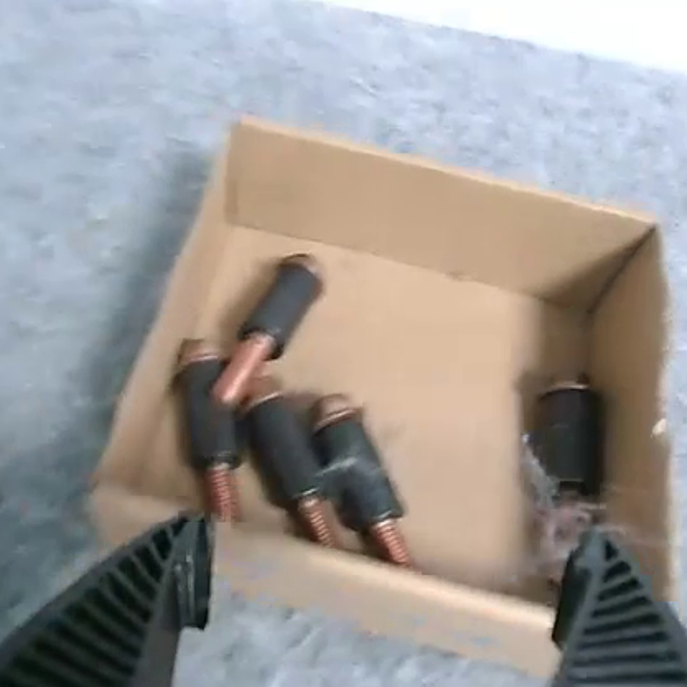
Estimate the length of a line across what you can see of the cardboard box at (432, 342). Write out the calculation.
Actual size ≈ 15.4 cm
Edge pixels: (360, 626), (476, 175)
Size in the image = √((476 - 360)² + (626 - 175)²) = 466 px
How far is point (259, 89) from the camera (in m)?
0.336
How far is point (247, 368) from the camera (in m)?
0.242
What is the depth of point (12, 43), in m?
0.333
